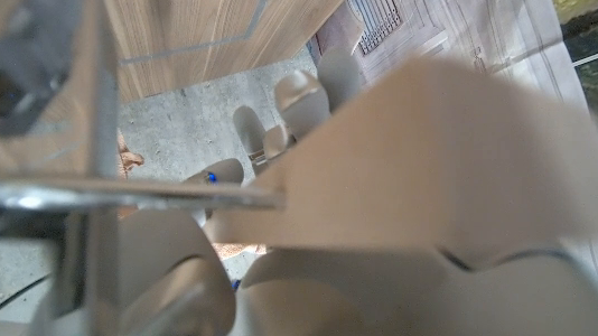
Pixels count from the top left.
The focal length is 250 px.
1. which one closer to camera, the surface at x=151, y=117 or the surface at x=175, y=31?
the surface at x=175, y=31
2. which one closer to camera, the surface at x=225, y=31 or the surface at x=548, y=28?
the surface at x=548, y=28
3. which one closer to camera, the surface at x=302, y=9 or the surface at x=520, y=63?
the surface at x=520, y=63
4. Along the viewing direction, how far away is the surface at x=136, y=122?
roughly 676mm
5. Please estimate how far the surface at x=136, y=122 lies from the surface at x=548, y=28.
roughly 873mm
